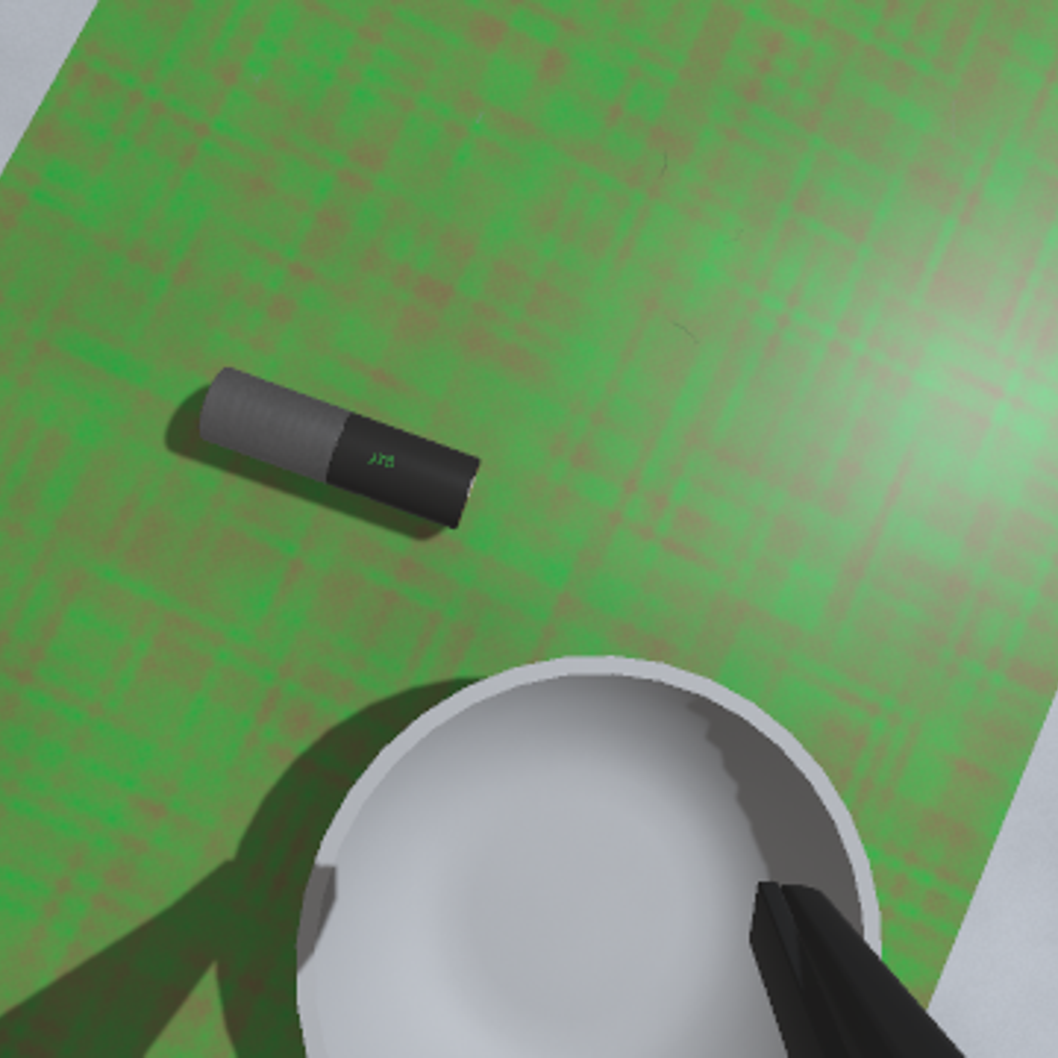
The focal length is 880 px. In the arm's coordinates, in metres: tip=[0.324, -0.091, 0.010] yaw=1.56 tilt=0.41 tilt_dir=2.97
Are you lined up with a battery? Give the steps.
Battery: at (339, 448)
Where the gripper would land: (341, 736)
Error right in the picture ≈ -0.002 m
Error up in the picture ≈ 0.054 m
Picture right, in the arm's axes = (cos(yaw), sin(yaw)) = (cos(1.56), sin(1.56)) = (0.011, 1.000)
Picture up, in the arm's axes = (-sin(yaw), cos(yaw)) = (-1.000, 0.011)
Move = error right × picture right + error up × picture up = -0.002 × (0.011, 1.000) + 0.054 × (-1.000, 0.011) = (-0.054, -0.001) m
New position = tip + move = (0.324, -0.091) + (-0.054, -0.001) = (0.270, -0.092) m
Distance to move = √((-0.054)² + (-0.001)²) = 0.054 m
Lined up (within 0.02 m)? 0.054 ≥ 0.02, so no
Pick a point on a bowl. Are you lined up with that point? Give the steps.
Bowl: at (568, 874)
Where the gripper would land: (341, 736)
Error right in the picture ≈ 0.043 m
Error up in the picture ≈ -0.024 m
Picture right, in the arm's axes = (cos(yaw), sin(yaw)) = (cos(1.56), sin(1.56)) = (0.011, 1.000)
Picture up, in the arm's axes = (-sin(yaw), cos(yaw)) = (-1.000, 0.011)
Move = error right × picture right + error up × picture up = 0.043 × (0.011, 1.000) + (-0.024) × (-1.000, 0.011) = (0.024, 0.043) m
New position = tip + move = (0.324, -0.091) + (0.024, 0.043) = (0.348, -0.048) m
Distance to move = √(0.024² + 0.043²) = 0.049 m
Lined up (within 0.02 m)? 0.049 ≥ 0.02, so no
